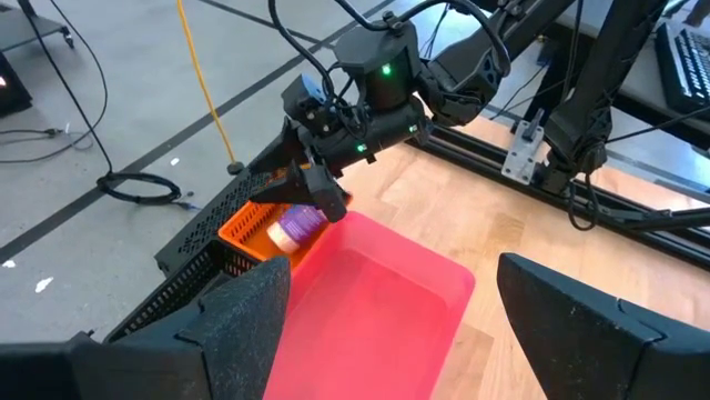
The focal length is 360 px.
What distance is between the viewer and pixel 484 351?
1.416ft

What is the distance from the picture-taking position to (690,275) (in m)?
0.54

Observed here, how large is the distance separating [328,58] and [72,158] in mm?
1650

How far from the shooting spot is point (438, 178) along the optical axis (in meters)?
0.62

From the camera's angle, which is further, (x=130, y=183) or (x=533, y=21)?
(x=130, y=183)

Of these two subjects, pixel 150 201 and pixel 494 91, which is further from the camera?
pixel 150 201

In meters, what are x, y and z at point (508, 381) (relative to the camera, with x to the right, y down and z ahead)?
(0.174, 0.205, 0.412)

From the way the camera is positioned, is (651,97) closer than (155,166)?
Yes

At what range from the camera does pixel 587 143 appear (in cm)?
53.1

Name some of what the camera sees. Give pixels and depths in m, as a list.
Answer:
- tray (377, 300): 0.462 m
- purple jar (295, 227): 0.461 m

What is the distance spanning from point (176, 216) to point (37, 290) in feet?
1.68

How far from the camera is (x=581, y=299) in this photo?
7.4 centimetres

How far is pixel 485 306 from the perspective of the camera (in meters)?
0.47

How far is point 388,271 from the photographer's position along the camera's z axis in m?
0.49

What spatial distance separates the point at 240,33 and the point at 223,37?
0.434 feet

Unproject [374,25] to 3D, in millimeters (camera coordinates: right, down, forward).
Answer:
(15, -164, 329)

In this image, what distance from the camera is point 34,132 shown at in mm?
1745

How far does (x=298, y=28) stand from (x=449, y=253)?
2.77 m
